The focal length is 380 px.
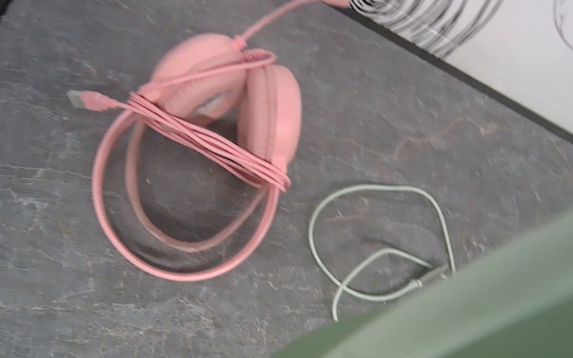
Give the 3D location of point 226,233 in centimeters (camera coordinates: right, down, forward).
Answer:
(-6.2, 5.3, 37.6)

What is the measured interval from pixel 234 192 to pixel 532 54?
478 millimetres

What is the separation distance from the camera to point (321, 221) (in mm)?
444

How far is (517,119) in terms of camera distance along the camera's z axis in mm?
628

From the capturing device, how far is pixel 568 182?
2.039ft

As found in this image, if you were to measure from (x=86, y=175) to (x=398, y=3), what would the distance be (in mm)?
477

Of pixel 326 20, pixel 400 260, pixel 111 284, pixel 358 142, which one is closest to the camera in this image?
pixel 111 284

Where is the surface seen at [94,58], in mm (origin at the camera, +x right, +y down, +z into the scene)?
(-208, -120, 407)

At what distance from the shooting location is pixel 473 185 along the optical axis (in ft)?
1.80

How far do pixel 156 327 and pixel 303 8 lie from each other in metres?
0.42

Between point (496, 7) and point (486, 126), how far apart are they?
14.5 cm

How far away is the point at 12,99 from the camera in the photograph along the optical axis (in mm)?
360

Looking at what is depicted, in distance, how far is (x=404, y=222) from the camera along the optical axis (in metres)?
0.49

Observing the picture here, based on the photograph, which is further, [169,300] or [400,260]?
[400,260]

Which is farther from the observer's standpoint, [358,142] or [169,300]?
[358,142]

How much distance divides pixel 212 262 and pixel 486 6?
0.48m

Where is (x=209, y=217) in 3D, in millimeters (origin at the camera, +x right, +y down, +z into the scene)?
(-83, 40, 394)

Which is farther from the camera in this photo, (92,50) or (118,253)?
(92,50)

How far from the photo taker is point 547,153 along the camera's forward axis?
24.63 inches

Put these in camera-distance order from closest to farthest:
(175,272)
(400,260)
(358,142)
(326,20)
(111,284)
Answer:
(111,284) < (175,272) < (400,260) < (358,142) < (326,20)

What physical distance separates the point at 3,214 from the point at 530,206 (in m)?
0.65

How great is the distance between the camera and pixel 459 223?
0.52 m

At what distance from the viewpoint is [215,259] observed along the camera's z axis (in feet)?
1.25
